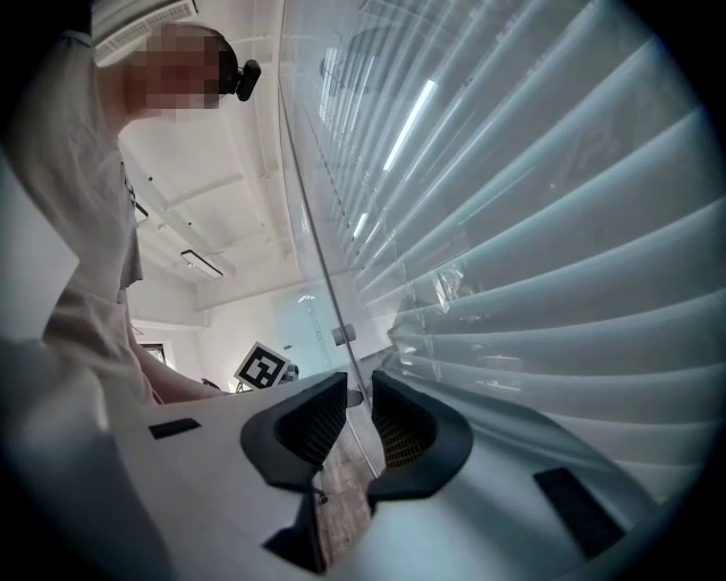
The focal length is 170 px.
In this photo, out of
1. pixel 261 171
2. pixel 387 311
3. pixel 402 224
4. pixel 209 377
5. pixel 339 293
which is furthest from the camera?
pixel 209 377

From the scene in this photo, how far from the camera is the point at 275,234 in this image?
3497 millimetres

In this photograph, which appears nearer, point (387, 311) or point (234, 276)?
point (387, 311)

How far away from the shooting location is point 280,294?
14.373ft

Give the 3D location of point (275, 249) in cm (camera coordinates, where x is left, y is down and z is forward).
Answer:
(224.8, -106.8, 421.3)

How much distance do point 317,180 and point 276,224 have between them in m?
3.626

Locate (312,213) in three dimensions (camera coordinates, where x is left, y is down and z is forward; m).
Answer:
(0.093, -0.148, 0.314)

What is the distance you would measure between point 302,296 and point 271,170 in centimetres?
313.7

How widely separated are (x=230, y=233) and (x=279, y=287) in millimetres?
1914

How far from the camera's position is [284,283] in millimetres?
4496

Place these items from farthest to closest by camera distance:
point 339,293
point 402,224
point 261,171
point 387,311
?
point 261,171, point 339,293, point 387,311, point 402,224

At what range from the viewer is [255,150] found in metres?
1.631

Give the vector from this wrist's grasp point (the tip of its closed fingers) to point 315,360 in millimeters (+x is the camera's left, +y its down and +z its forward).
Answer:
(1107, 1744, 3979)

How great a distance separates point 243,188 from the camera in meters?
2.150

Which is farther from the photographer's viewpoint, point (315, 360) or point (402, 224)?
point (315, 360)

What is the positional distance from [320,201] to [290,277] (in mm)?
4673

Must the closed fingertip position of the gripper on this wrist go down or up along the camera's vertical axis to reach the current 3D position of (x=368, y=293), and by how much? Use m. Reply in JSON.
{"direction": "up", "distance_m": 0.048}

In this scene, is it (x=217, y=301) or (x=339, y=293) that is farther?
(x=217, y=301)

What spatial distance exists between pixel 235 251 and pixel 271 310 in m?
1.734

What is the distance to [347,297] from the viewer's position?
28.6cm

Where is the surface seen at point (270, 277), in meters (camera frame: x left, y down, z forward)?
(2.482, -0.330, 4.442)

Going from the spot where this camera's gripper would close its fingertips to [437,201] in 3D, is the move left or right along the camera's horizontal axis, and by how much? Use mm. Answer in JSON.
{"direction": "right", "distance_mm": 58}

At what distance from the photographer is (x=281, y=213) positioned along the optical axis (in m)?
3.135

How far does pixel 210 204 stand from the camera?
208.4 centimetres

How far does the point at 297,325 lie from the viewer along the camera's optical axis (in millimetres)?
4244

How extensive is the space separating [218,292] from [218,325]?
92.1 centimetres

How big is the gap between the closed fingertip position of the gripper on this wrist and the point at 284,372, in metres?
0.171
